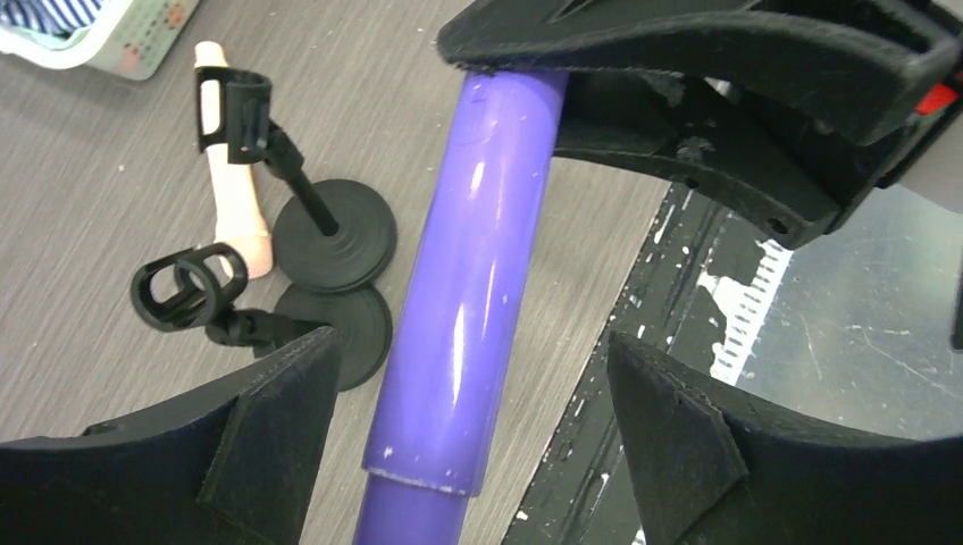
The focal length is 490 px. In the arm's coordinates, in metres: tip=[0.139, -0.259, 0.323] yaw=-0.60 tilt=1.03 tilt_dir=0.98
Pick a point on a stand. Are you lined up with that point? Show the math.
Stand: at (335, 232)
Going straight down, the gripper lands at: (473, 334)
Gap right in the image ≈ -0.132 m
Gap up in the image ≈ 0.099 m
Image right, in the arm's axes = (cos(yaw), sin(yaw)) = (cos(-0.60), sin(-0.60)) = (0.825, -0.565)
Image up, in the arm's axes = (-sin(yaw), cos(yaw)) = (0.565, 0.825)
Move = gap right · image right + gap up · image up = -0.132 · (0.825, -0.565) + 0.099 · (0.565, 0.825) = (-0.053, 0.156) m
Target = tip + move = (0.139, -0.259) + (-0.053, 0.156) = (0.086, -0.103) m
Distance to move = √((-0.053)² + 0.156²) = 0.165 m
Lined up (within 0.02 m)? 0.165 ≥ 0.02, so no
